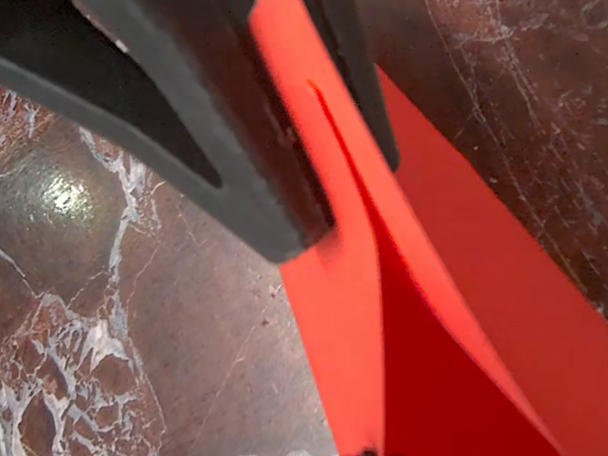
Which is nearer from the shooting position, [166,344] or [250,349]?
[250,349]

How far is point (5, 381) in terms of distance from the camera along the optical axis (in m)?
0.299

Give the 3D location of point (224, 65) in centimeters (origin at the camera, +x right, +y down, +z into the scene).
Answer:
(-1.0, -2.1, 8.2)

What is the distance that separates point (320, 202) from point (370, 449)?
0.034 m

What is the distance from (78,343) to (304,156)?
0.212m

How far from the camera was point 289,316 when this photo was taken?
0.740 ft

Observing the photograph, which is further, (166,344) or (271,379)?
(166,344)

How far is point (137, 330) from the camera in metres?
0.262

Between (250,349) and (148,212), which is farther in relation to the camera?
(148,212)

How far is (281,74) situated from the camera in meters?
0.093

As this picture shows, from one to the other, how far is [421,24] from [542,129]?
57 mm

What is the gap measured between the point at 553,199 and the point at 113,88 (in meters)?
0.132

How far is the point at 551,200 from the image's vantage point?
181 millimetres

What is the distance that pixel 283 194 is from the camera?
0.294 feet

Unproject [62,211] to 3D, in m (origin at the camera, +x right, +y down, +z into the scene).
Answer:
(-0.107, -0.009, 0.294)

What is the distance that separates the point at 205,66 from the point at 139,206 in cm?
19.7

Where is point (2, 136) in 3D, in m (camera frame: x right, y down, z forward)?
(-0.149, -0.045, 0.325)

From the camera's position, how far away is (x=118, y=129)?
10.5cm

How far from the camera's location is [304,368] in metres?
0.220

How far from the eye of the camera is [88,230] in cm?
28.4
